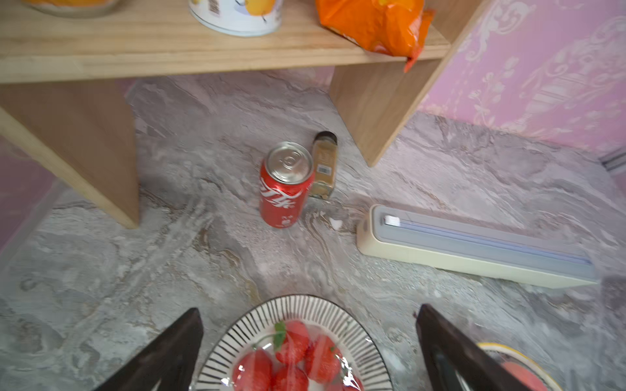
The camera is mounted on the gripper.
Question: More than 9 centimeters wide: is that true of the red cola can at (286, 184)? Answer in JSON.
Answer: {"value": false}

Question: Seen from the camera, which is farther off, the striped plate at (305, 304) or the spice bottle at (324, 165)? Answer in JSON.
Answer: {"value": "spice bottle"}

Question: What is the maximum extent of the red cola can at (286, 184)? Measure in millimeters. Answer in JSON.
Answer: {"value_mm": 115}

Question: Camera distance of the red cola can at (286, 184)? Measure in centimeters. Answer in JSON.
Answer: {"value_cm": 23.5}

